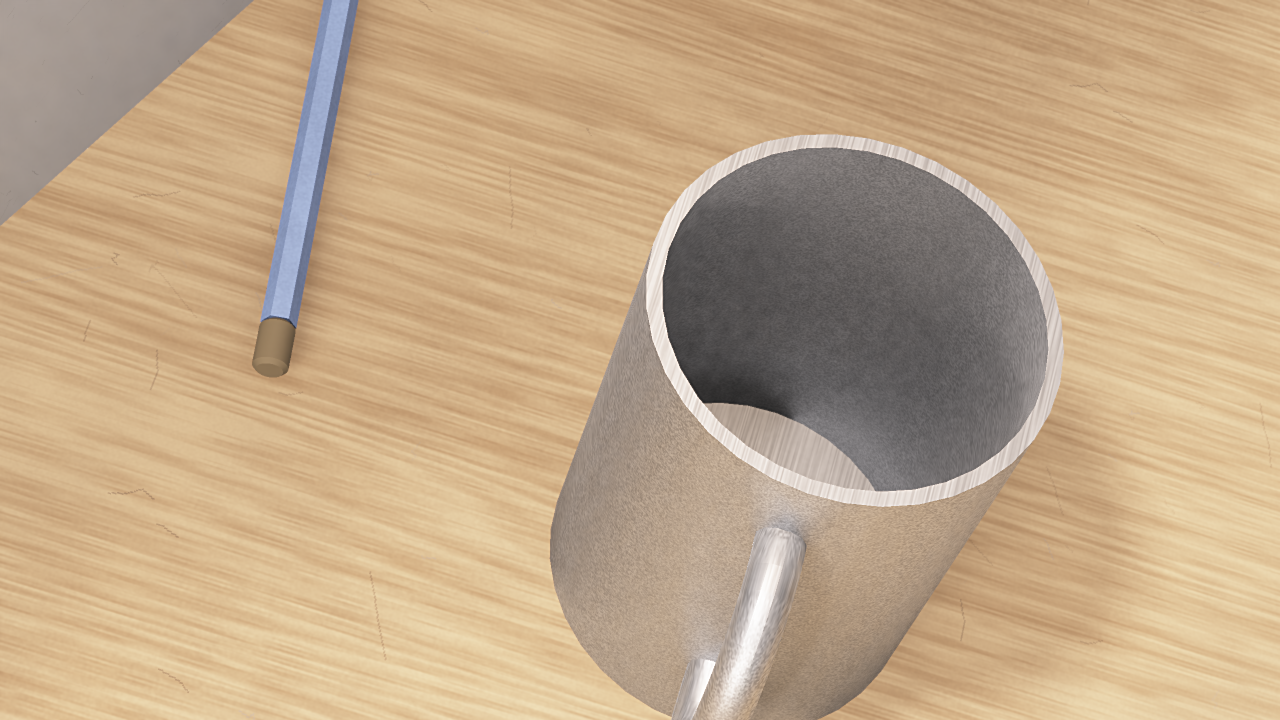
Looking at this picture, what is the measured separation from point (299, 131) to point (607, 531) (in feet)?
0.448

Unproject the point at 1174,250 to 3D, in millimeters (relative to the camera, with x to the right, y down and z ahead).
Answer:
(127, -26, 688)

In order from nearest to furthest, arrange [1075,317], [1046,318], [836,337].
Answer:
[1046,318]
[836,337]
[1075,317]

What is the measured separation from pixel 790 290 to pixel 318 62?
13.3cm

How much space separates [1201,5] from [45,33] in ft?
0.980

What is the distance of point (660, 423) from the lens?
52.9 cm

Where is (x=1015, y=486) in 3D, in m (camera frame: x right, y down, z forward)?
(0.084, 0.028, 0.647)

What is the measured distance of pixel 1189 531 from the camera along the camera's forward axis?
2.132 feet

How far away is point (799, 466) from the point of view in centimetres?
63.4

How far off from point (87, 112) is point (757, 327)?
0.506ft

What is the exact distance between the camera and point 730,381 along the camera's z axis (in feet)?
2.065

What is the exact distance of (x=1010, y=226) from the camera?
550 mm

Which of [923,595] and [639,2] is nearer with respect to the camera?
[923,595]

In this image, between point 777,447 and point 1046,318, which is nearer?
point 1046,318

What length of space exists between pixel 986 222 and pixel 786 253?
49 millimetres

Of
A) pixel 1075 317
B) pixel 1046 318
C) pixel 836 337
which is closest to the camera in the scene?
pixel 1046 318

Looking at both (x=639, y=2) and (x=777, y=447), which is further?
(x=639, y=2)

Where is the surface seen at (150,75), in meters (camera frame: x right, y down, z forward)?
(-0.110, -0.064, 0.648)

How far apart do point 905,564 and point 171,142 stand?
0.208 metres

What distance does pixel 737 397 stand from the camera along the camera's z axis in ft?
2.085

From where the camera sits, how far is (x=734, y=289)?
593 millimetres

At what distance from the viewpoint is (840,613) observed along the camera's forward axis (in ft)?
1.819

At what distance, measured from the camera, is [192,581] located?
0.597m
